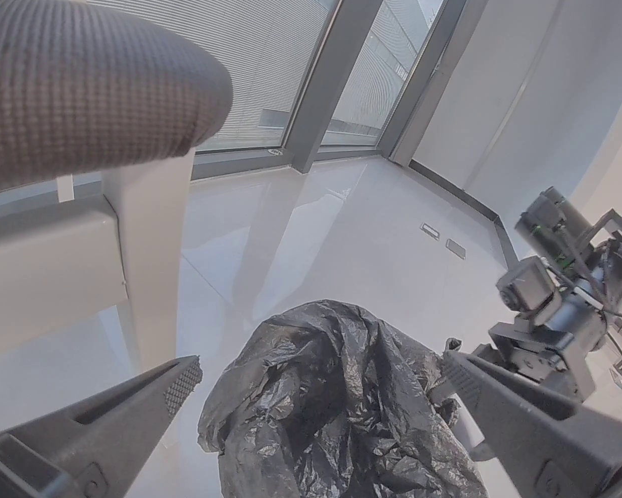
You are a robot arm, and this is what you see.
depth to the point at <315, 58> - 96.0 centimetres
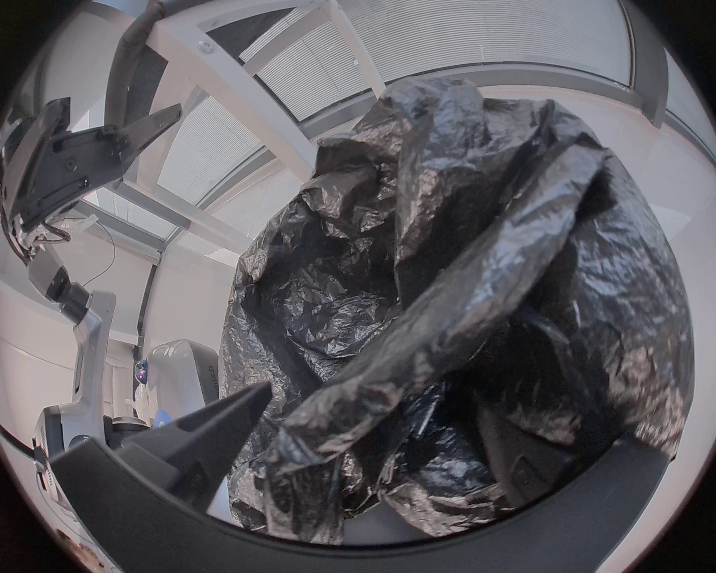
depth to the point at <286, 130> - 13.8 centimetres
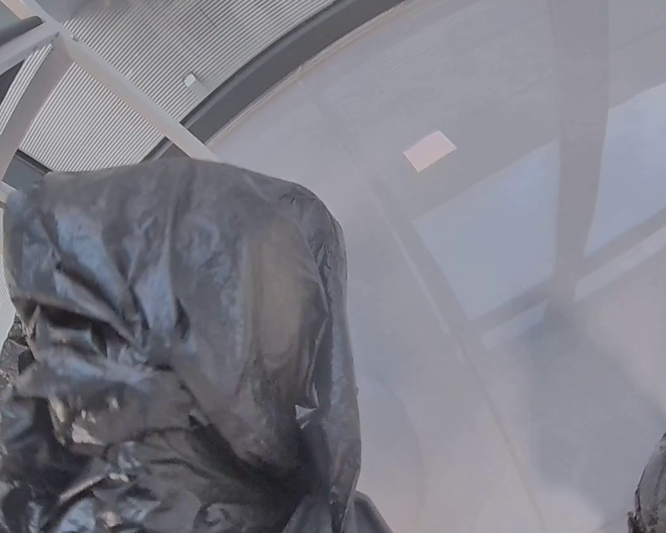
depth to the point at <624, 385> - 17.5 centimetres
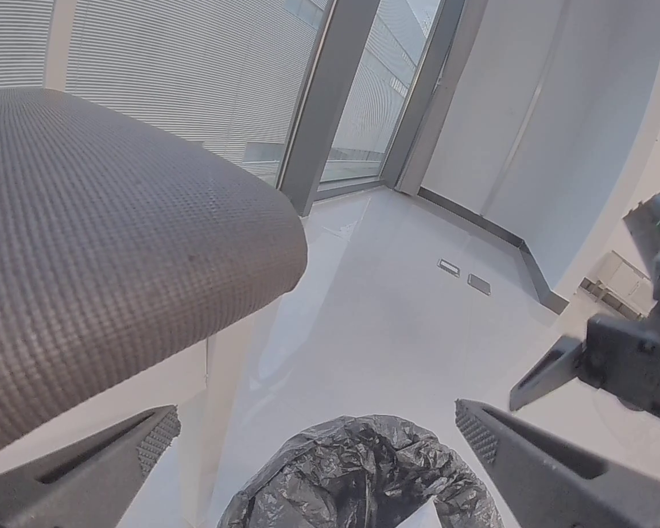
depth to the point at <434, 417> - 60.8 centimetres
